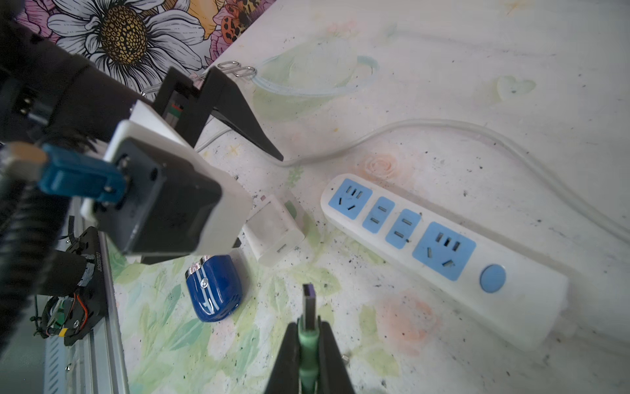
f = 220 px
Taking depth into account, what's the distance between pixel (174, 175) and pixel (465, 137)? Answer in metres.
approximately 0.275 metres

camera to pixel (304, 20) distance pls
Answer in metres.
approximately 0.484 metres

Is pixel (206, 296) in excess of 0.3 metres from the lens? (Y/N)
N

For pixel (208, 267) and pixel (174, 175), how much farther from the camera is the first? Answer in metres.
approximately 0.168 metres

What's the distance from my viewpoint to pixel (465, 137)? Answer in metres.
approximately 0.238 metres

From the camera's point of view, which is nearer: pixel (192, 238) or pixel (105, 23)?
pixel (192, 238)

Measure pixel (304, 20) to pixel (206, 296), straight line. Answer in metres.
approximately 0.540 metres

